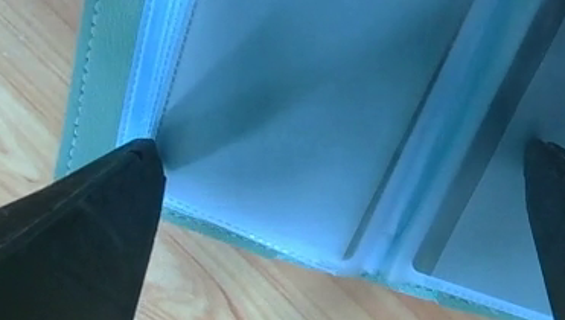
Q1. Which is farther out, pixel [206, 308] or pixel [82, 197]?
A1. pixel [206, 308]

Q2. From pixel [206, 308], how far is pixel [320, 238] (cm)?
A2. 4.3cm

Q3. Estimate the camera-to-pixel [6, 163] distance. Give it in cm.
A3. 17.1cm

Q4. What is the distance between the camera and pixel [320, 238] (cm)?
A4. 16.1cm

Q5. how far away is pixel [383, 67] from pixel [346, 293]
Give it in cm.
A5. 6.8cm

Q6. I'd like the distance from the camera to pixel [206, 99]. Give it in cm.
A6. 14.7cm

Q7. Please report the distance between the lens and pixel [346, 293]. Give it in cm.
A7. 17.8cm

